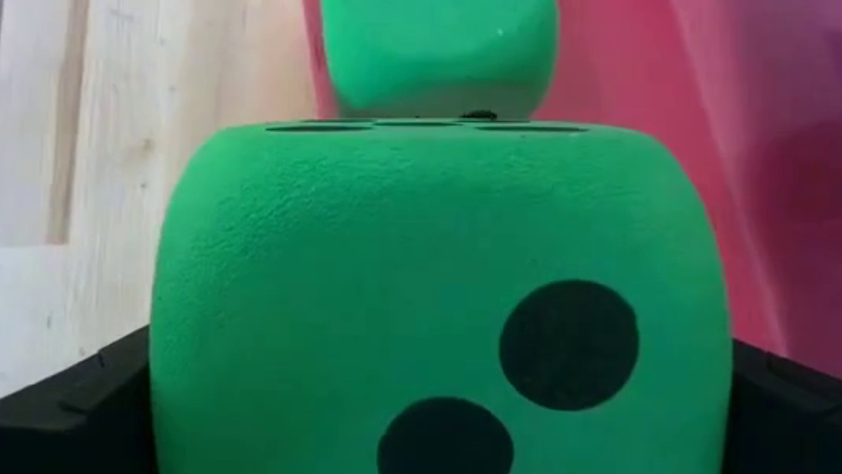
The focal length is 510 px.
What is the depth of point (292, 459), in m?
0.065
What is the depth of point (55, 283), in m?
0.227
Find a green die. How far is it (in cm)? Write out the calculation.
Position in the image: (436, 317)
Endpoints: (152, 308), (726, 308)
Size in the image = 726 - 152 = 574 px
Actual size ≈ 7.4 cm
Distance from the camera = focal length × actual size / size in the image = 510 × 7.4 / 574 = 6.6 cm
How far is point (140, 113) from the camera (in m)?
0.241
